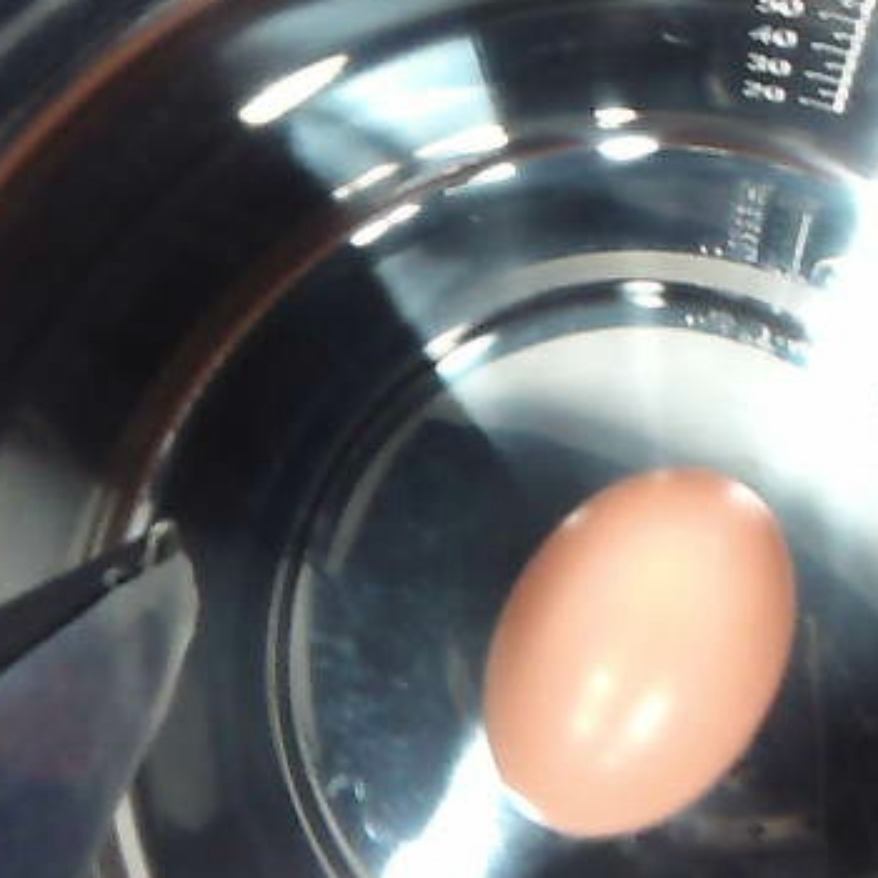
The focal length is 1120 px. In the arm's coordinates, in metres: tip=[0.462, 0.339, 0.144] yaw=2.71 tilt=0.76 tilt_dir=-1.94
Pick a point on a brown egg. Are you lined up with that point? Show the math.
Brown egg: at (641, 649)
Going straight down, the gripper lands at: (596, 603)
Gap right in the image ≈ 0.006 m
Gap up in the image ≈ -0.007 m
Image right, in the arm's axes = (cos(yaw), sin(yaw)) = (cos(2.71), sin(2.71)) = (-0.908, 0.418)
Image up, in the arm's axes = (-sin(yaw), cos(yaw)) = (-0.418, -0.908)
Move = gap right · image right + gap up · image up = 0.006 · (-0.908, 0.418) + (-0.007) · (-0.418, -0.908) = (-0.003, 0.009) m
Goal = tip + move = (0.462, 0.339) + (-0.003, 0.009) = (0.459, 0.348) m
Distance to move = √((-0.003)² + 0.009²) = 0.009 m
Lined up (within 0.02 m)? 0.009 < 0.02, so yes
